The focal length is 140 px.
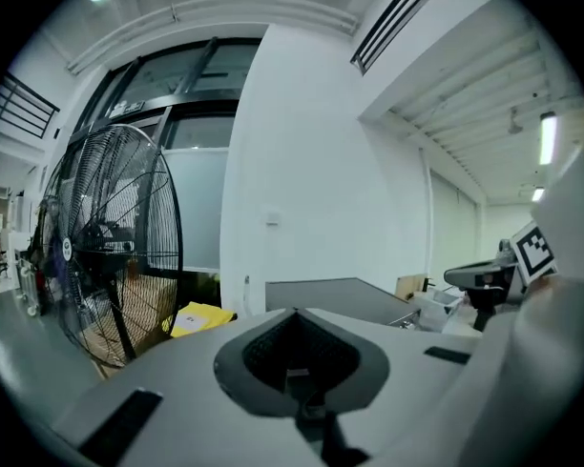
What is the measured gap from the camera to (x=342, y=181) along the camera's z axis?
46.10 inches

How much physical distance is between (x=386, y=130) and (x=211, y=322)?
8.164 ft

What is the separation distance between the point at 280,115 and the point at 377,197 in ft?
3.817

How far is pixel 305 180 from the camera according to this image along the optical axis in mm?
1106

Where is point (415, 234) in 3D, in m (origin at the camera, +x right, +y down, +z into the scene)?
(1.449, 0.008, 1.390)

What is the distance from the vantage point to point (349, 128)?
3.934 feet

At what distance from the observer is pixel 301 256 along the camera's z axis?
3.601ft

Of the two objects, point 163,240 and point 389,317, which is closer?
point 389,317

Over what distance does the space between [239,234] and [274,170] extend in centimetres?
55.7

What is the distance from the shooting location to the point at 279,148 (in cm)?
106.1

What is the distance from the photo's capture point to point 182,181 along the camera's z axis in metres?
1.216

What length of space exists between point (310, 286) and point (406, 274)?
1372 mm

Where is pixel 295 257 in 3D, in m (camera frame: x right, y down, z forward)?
(0.025, 0.186, 1.089)

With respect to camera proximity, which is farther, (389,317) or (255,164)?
(255,164)

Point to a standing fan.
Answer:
(114, 247)

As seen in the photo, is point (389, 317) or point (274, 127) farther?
point (274, 127)

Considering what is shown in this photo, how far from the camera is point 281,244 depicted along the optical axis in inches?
42.04

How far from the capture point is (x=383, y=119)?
1235mm
